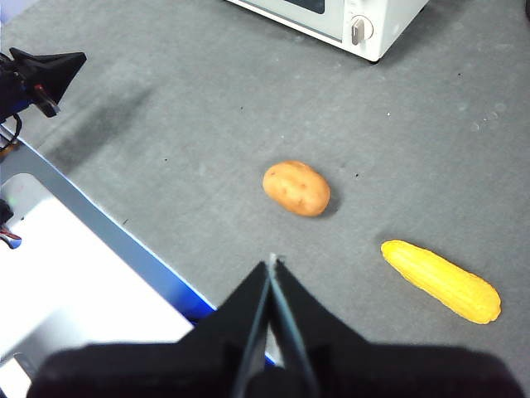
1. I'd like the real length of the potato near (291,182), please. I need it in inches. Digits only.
3
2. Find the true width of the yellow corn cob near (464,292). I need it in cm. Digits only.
4
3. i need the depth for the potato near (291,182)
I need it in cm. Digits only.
46
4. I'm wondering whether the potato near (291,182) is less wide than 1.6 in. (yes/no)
no
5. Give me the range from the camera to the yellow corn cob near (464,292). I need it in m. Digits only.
0.39
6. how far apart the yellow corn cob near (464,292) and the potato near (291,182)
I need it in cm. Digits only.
22
